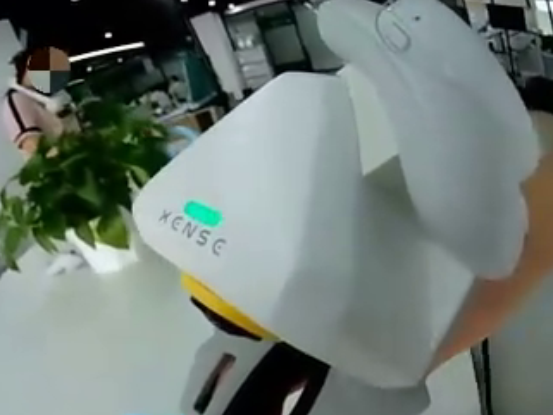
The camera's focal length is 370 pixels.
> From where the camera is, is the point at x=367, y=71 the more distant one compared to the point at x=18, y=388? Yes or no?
No.
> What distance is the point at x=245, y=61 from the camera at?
5.457 m.
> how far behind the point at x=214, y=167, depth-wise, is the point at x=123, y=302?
0.507 m.
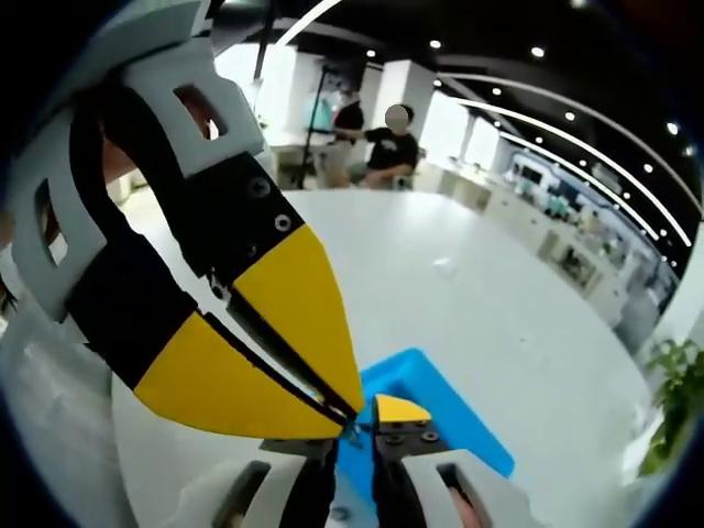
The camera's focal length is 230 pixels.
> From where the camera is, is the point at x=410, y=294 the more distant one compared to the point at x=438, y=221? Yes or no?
No.
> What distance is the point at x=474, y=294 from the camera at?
0.419 m.
